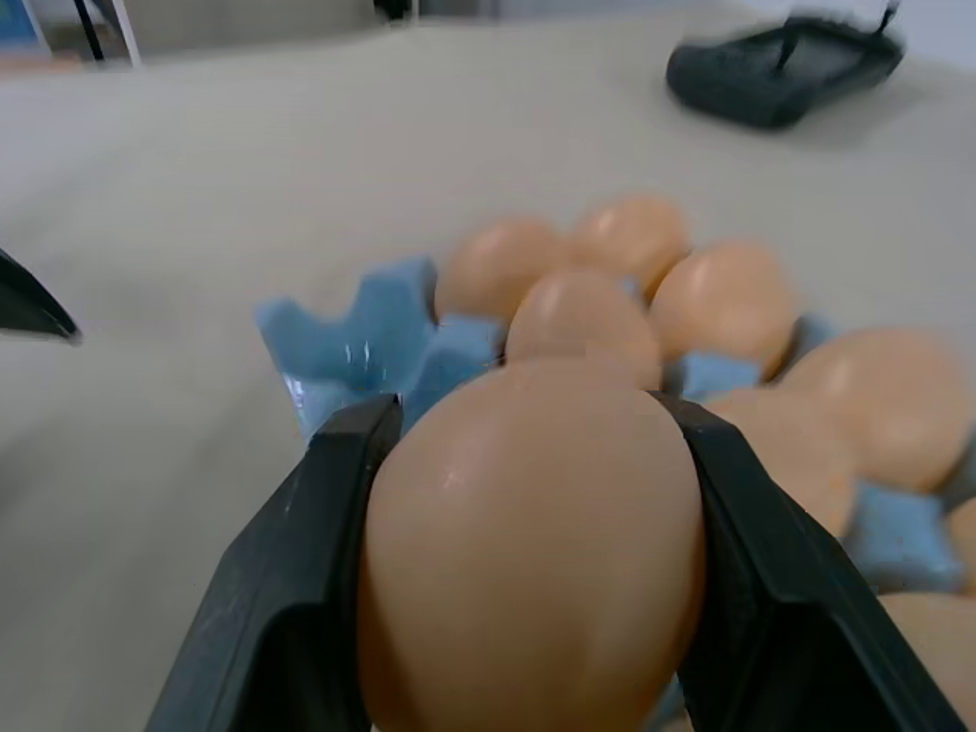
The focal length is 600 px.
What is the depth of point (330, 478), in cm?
6.9
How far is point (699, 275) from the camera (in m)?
0.18
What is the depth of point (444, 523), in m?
0.06
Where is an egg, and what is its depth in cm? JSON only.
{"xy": [534, 565], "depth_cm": 5.9}
